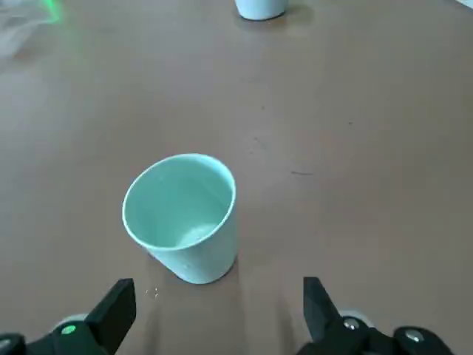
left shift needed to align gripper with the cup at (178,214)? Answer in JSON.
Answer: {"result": true}
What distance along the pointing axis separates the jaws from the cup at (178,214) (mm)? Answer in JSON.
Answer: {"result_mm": 95}
